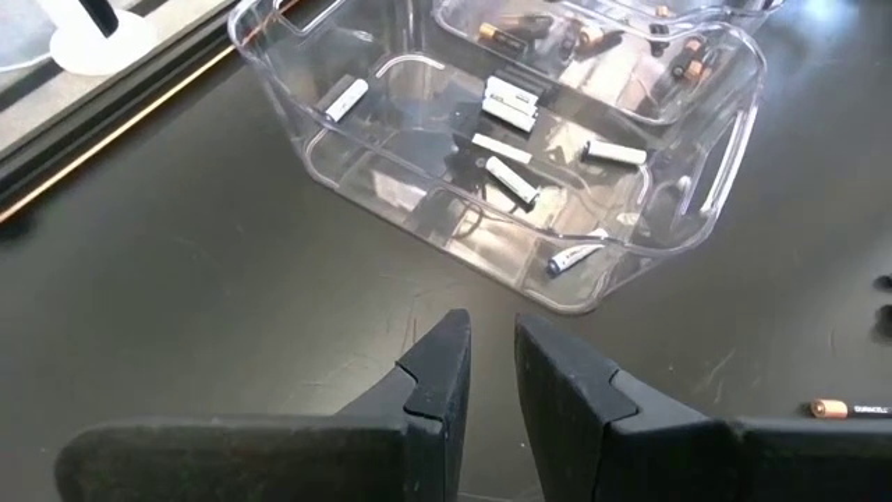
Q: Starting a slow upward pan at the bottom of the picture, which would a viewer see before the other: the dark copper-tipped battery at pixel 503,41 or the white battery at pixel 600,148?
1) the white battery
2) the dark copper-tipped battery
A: 1) the white battery
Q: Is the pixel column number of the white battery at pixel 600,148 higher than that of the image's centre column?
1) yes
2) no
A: 1) yes
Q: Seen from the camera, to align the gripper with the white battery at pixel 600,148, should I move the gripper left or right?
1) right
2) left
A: 1) right
